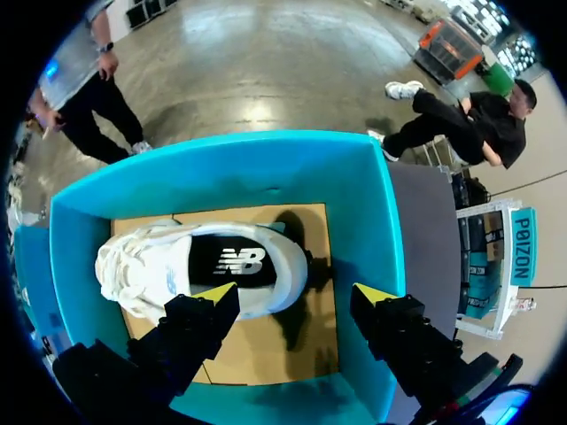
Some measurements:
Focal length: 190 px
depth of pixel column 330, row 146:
5 in.
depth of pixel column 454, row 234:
12 in.
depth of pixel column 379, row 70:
56 in.
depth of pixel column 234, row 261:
7 in.
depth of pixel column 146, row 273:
5 in.
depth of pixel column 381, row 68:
57 in.
